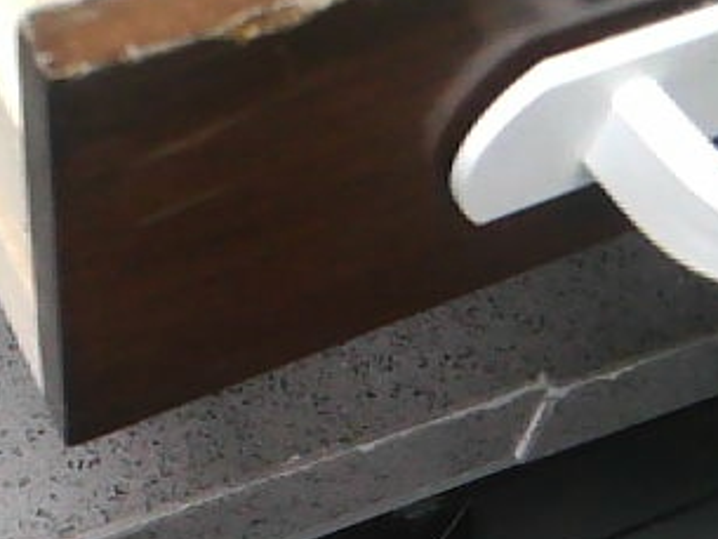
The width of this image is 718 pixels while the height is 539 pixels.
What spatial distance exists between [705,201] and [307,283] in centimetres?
5.3

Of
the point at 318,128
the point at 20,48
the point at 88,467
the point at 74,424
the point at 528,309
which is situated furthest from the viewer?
the point at 528,309

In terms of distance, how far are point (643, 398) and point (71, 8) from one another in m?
0.257

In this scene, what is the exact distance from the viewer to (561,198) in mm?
185

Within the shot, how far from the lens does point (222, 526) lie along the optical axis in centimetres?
29.8

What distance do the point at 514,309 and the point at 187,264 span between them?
20.1 cm

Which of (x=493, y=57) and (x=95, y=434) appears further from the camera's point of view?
(x=95, y=434)

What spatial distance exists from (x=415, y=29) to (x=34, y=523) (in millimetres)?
185

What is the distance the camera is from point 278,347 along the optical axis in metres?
0.177

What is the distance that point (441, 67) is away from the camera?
0.476 ft

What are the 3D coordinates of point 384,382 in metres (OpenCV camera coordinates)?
(0.007, 0.031, 0.315)

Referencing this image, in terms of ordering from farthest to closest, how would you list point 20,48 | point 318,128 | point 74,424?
point 74,424 → point 318,128 → point 20,48

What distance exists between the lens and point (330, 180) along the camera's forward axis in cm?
15.1

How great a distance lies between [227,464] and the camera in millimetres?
293

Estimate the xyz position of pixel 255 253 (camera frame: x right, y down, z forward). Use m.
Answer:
(-0.014, -0.002, 0.154)

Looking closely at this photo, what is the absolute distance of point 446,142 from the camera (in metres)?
0.158

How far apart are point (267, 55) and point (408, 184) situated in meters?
0.039

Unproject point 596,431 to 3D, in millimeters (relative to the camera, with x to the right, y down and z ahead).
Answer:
(68, 47, 344)

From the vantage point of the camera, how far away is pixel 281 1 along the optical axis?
12.5 cm

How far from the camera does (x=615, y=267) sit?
1.157 ft

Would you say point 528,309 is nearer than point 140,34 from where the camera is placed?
No

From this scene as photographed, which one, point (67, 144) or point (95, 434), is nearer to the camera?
point (67, 144)
